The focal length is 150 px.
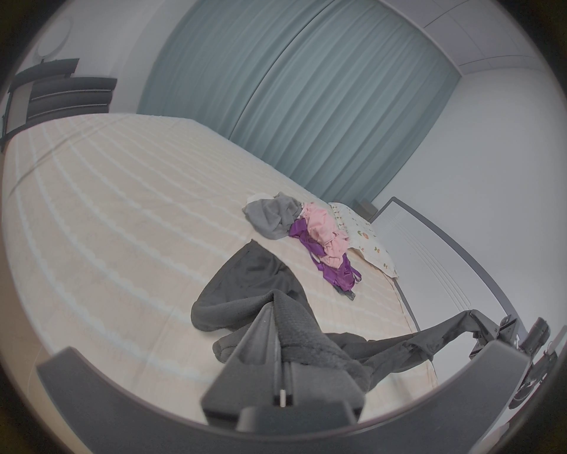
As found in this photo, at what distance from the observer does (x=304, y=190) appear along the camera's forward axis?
1.268 metres

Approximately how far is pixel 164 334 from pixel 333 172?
1691 millimetres

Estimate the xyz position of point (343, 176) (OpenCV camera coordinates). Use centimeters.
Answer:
(64.9, -53.8, 153.9)

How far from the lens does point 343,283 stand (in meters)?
0.466

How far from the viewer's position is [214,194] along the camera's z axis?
0.465 metres

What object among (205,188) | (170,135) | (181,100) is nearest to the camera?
(205,188)

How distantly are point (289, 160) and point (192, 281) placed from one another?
1.508 meters

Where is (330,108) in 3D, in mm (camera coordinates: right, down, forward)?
(453, -1144, 1211)

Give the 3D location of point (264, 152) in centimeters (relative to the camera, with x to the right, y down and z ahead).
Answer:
(-19.6, -77.3, 149.5)

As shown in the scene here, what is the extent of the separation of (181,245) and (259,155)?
1474 millimetres

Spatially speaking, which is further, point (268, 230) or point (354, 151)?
point (354, 151)

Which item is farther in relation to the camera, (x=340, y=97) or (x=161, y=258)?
(x=340, y=97)

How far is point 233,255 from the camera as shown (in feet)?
1.064

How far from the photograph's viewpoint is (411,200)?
1.041 metres

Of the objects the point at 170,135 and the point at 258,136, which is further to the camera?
the point at 258,136

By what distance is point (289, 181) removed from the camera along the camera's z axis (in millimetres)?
1189

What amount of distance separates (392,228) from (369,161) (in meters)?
0.790

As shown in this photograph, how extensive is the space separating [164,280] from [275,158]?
153.7 cm

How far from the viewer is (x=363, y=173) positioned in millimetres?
1487

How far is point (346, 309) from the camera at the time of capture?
1.332 feet

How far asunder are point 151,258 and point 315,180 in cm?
158.0

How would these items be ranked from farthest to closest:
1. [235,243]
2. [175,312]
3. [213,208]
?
[213,208]
[235,243]
[175,312]

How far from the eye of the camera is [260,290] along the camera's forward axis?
278 mm
